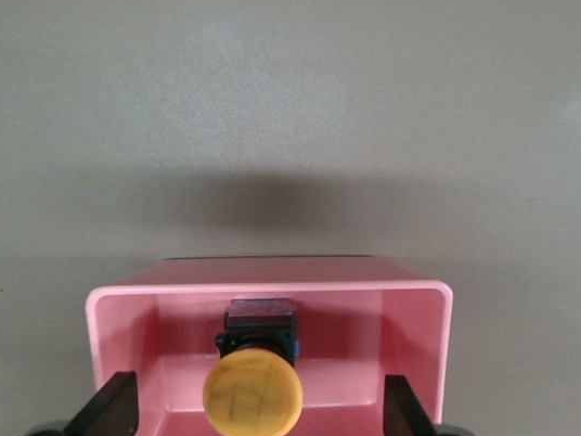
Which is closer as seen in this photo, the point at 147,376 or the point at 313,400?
the point at 147,376

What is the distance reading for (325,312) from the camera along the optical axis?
24.0 centimetres

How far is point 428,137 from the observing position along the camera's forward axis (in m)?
0.231

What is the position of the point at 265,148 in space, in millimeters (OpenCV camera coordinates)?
(-14, -37, 226)

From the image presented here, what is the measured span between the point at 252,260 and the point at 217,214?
0.032m

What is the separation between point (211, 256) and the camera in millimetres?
232

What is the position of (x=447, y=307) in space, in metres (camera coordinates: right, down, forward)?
(0.065, 0.037, 0.171)

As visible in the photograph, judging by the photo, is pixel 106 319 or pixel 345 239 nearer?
pixel 106 319

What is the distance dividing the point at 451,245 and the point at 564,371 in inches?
4.55

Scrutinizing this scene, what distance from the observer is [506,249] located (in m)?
0.244

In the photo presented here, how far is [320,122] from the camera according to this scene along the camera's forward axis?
22.6 centimetres

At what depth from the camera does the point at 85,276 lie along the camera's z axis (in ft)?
0.749

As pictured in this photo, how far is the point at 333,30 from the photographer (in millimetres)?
220

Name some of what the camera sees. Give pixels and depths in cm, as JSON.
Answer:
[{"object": "yellow button", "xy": [253, 396], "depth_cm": 15.2}]

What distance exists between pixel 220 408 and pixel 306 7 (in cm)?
19.2

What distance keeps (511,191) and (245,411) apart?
7.43 inches

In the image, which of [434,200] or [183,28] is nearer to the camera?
[183,28]

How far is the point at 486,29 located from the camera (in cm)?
22.5
